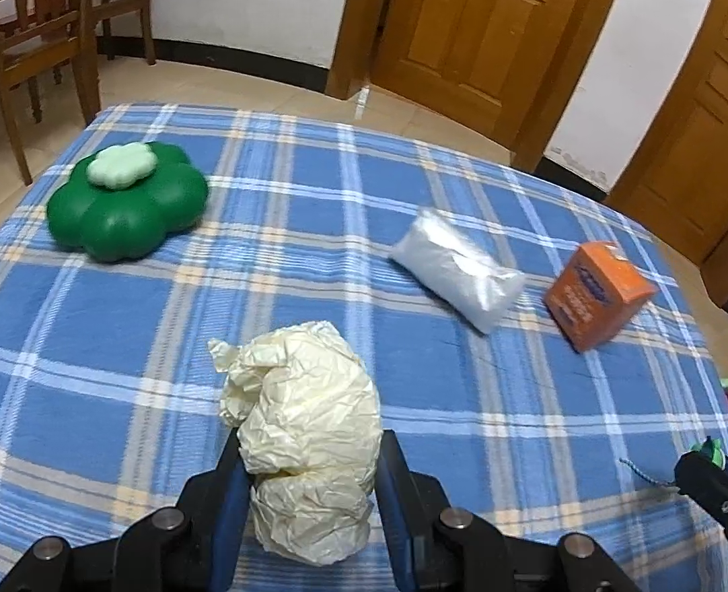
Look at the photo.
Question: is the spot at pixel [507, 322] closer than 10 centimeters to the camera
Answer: no

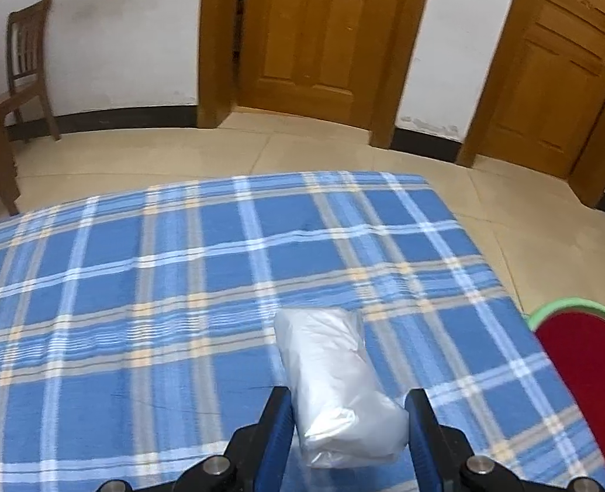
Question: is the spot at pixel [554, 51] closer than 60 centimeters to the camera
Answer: no

